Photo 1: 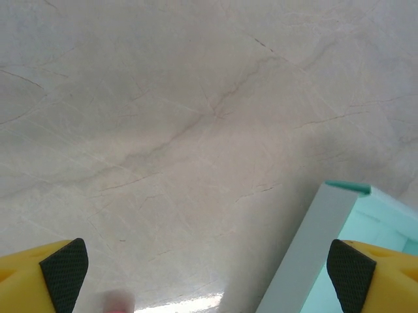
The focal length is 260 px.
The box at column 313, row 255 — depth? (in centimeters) 17.0 cm
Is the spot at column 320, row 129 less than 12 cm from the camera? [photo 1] No
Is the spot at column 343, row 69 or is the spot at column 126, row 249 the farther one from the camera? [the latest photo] The spot at column 343, row 69
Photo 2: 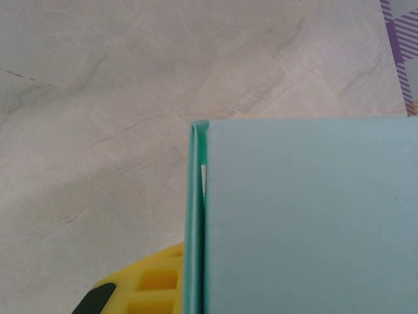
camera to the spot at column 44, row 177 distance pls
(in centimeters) 19.0 cm
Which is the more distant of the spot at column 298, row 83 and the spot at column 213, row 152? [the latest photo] The spot at column 298, row 83
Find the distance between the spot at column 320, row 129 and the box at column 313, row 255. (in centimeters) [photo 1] 10.0 cm
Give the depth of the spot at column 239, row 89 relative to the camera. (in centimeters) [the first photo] 19.7 cm
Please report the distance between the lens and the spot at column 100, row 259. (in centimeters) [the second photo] 20.6 cm
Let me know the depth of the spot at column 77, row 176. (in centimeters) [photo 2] 20.1 cm
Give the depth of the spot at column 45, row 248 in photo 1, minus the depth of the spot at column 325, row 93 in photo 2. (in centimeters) -28.7 cm
